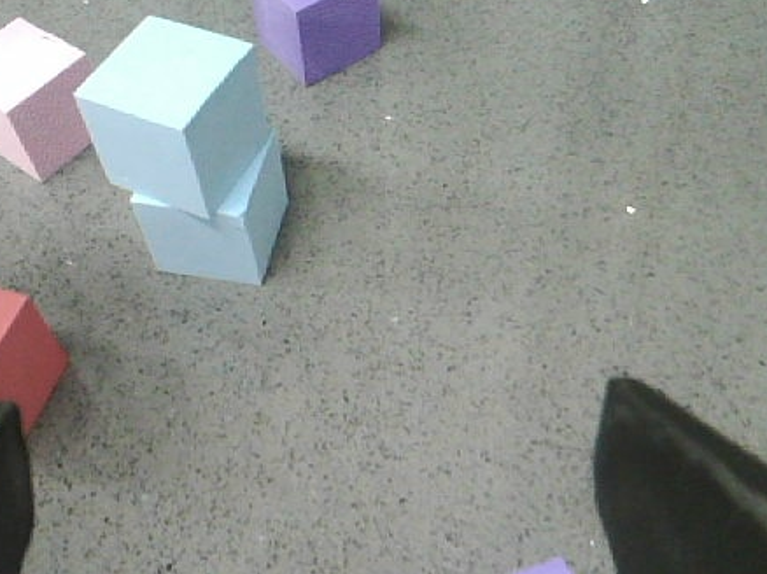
Find the depth of the pink cube at x=13, y=83. Answer in a sentence.

The distance between the camera and the pink cube at x=13, y=83 comes out to 0.485 m.

need to line the fingers up with the pink cube at x=13, y=83, which way, left or right? Answer in a sentence.

The lateral correction needed for the pink cube at x=13, y=83 is to the left.

